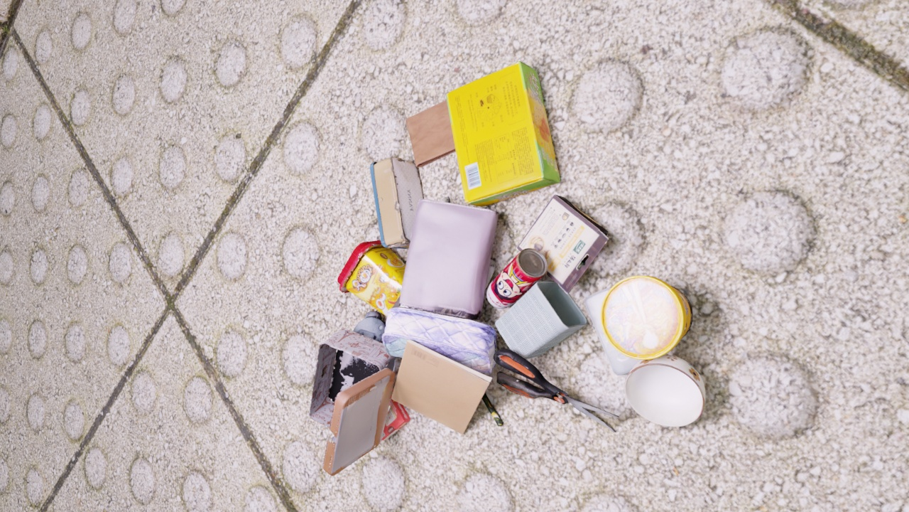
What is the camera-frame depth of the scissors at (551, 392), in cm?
105.5
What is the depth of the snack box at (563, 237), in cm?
107.0
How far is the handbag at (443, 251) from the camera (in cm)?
115.6
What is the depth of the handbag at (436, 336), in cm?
111.9
